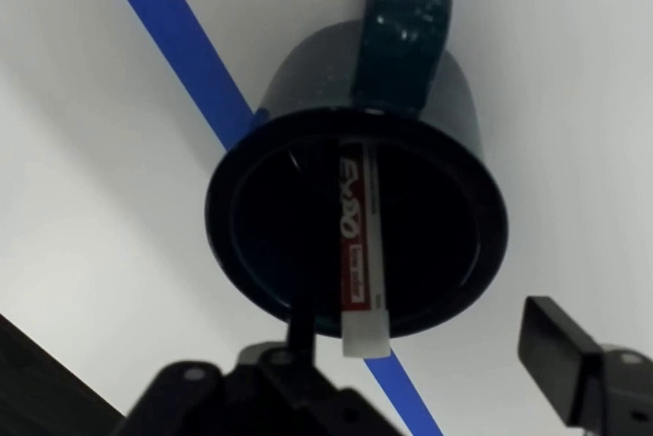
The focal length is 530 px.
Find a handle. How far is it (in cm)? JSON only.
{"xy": [404, 33], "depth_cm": 14.9}
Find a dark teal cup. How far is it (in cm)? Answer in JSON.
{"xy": [369, 84], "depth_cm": 15.8}
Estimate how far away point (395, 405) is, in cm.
41.1
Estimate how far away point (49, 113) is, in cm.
27.5
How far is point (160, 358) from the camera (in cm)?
40.9
